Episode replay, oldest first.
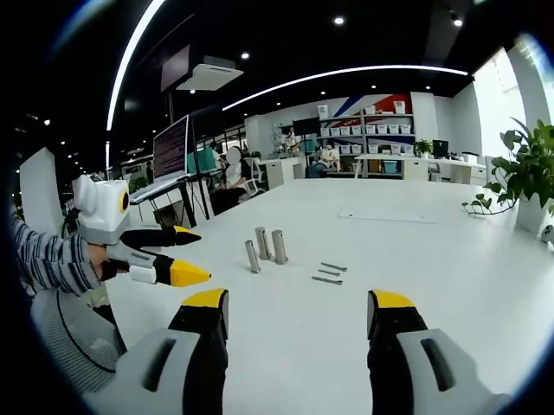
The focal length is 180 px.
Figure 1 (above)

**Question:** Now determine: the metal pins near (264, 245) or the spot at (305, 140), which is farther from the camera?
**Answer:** The spot at (305, 140)

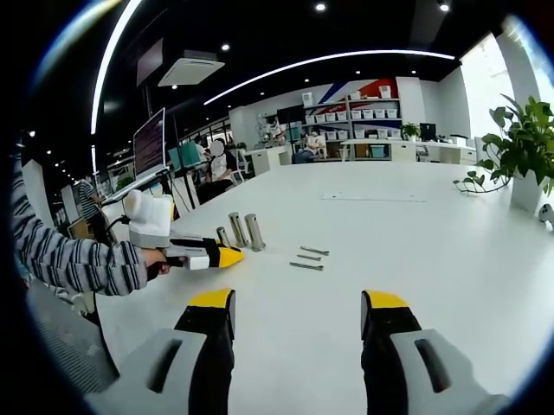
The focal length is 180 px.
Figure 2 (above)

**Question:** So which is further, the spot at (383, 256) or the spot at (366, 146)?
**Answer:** The spot at (366, 146)

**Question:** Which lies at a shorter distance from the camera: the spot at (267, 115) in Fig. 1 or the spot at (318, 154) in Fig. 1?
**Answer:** The spot at (318, 154) in Fig. 1

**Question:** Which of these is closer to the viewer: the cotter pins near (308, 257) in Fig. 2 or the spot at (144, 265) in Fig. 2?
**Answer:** The spot at (144, 265) in Fig. 2

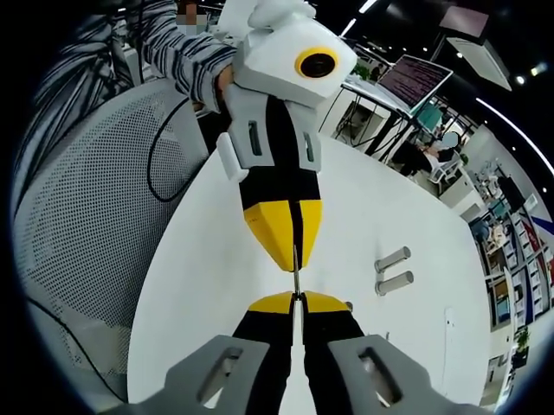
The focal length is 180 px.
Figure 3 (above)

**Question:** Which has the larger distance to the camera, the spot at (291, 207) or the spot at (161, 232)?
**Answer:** The spot at (161, 232)

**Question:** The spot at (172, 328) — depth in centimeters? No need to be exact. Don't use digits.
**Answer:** Fourteen centimetres

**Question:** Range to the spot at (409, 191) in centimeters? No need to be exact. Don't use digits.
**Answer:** Forty-eight centimetres

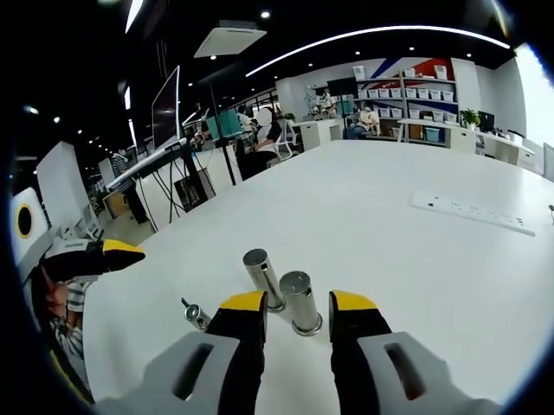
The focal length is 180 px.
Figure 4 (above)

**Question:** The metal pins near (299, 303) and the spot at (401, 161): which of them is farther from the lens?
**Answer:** The spot at (401, 161)

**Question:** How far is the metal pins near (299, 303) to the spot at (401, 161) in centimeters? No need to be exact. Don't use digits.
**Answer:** Fifty-three centimetres

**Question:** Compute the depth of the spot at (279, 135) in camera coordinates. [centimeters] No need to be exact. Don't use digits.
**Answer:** Two hundred thirty-six centimetres

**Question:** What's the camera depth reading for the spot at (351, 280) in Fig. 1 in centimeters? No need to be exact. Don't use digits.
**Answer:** Twenty-seven centimetres

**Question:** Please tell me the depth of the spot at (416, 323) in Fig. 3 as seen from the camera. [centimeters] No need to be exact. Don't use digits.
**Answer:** Twenty-three centimetres

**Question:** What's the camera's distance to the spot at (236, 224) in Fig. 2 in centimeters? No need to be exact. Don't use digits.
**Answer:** Thirty-two centimetres

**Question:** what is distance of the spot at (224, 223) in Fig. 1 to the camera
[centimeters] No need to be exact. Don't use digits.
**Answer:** Fifty-eight centimetres

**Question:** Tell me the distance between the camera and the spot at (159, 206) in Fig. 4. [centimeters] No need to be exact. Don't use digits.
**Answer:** One hundred fifty-eight centimetres

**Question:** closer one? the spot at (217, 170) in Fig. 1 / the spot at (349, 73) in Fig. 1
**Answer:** The spot at (217, 170) in Fig. 1

